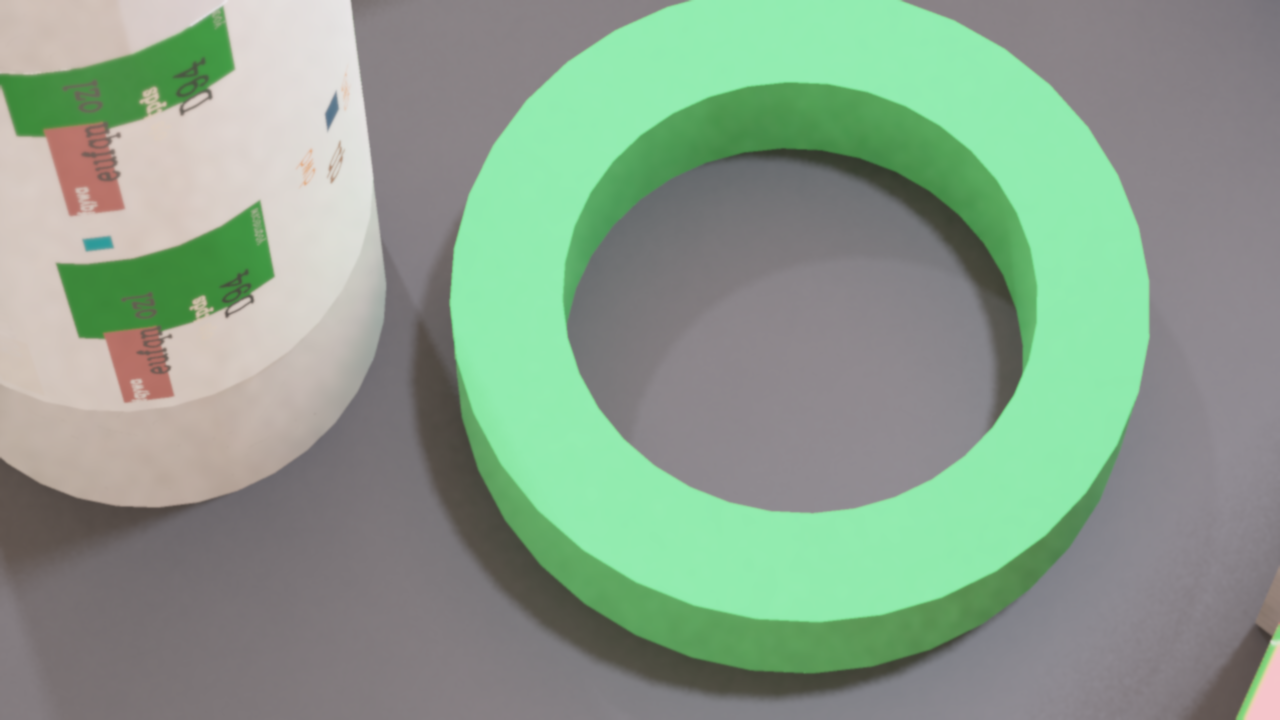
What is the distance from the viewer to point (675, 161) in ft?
2.154

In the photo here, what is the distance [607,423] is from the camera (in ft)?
2.026

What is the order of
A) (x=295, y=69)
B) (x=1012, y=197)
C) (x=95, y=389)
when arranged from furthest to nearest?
(x=1012, y=197) > (x=95, y=389) > (x=295, y=69)

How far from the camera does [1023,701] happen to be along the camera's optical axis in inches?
24.59

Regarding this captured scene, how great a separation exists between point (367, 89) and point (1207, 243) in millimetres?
144

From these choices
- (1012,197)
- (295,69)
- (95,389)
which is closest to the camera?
(295,69)

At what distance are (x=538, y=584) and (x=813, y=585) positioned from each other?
5.0 centimetres

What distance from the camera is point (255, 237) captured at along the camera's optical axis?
565 mm

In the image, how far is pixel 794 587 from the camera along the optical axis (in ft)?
1.990

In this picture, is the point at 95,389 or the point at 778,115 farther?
the point at 778,115

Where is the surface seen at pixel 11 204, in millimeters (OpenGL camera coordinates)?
(-86, 21, -536)

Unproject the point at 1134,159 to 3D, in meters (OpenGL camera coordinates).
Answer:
(0.084, 0.034, -0.664)

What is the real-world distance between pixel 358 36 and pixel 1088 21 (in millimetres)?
125

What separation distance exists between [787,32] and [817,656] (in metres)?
0.104

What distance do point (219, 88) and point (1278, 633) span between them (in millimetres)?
174

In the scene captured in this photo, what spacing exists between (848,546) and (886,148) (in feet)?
0.263

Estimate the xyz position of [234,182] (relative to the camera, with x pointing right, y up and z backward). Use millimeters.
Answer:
(-56, 25, -547)

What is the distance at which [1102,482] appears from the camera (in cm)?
62.7

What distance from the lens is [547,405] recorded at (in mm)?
619

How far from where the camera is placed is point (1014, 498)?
61.3 cm

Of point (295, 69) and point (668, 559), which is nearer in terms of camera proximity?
point (295, 69)

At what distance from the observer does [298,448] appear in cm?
63.8
